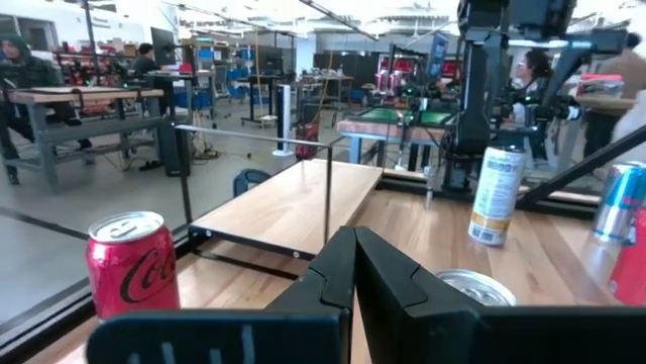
Query: the depth at pixel (390, 95) in m?
Result: 2.4 m
Query: What's the distance to pixel (359, 15) from the camera position in m?
Result: 4.5 m
Query: how much further back is pixel (270, 26) compared to pixel (123, 132)
Report lengths in m.
Result: 1.0 m
Query: between pixel (49, 311) and pixel (124, 111) which is further from camera
Result: pixel (124, 111)
Query: Camera-to-pixel (331, 76) range in m?
Result: 4.5 m
